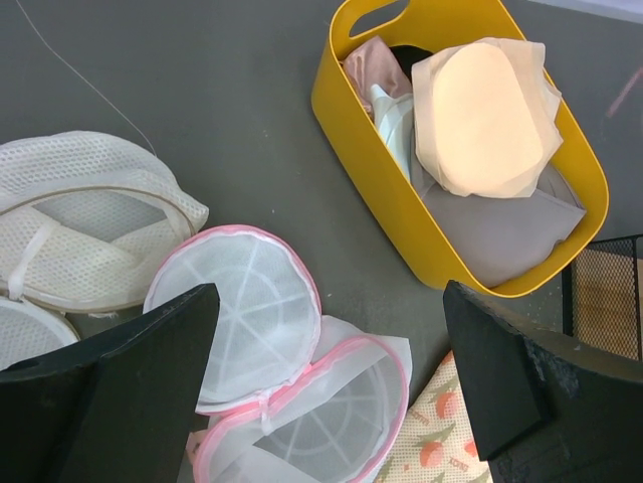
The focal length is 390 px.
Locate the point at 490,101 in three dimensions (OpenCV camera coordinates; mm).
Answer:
(153, -131, 362)

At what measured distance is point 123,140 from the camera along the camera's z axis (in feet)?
1.21

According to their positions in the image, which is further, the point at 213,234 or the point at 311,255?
the point at 311,255

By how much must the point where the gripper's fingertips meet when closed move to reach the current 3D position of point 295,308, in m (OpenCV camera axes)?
(-0.031, 0.045, 0.232)

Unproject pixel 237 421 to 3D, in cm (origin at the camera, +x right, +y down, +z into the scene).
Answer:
(-7.7, 15.4, 33.6)

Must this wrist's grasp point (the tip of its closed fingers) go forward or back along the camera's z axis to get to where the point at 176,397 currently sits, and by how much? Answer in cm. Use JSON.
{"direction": "back", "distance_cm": 3.9}

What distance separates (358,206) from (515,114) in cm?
18.2

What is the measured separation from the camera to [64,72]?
377 mm

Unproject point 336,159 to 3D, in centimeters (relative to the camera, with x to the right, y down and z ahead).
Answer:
(1.1, -9.3, 44.4)

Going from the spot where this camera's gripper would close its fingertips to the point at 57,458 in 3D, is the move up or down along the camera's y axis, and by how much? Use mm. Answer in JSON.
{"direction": "down", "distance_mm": 18}

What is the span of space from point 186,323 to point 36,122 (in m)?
0.36

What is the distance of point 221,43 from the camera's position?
428 mm

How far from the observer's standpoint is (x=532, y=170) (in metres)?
0.39

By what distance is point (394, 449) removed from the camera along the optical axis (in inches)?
15.63

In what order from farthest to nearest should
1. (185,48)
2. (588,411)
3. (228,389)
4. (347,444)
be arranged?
(185,48) → (347,444) → (228,389) → (588,411)

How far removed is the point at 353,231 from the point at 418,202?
0.380 ft

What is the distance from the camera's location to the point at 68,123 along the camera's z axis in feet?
1.21

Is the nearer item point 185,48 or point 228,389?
point 228,389

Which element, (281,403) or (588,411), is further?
(281,403)

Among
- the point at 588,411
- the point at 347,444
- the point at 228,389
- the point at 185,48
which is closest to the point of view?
the point at 588,411

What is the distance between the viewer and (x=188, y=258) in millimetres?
339

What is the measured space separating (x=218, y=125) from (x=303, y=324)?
224 millimetres

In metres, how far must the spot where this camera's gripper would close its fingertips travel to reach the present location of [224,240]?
0.22

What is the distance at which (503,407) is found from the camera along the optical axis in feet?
0.32

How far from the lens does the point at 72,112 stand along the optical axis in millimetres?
373

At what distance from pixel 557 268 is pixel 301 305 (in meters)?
0.24

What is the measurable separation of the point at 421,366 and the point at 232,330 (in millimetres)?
213
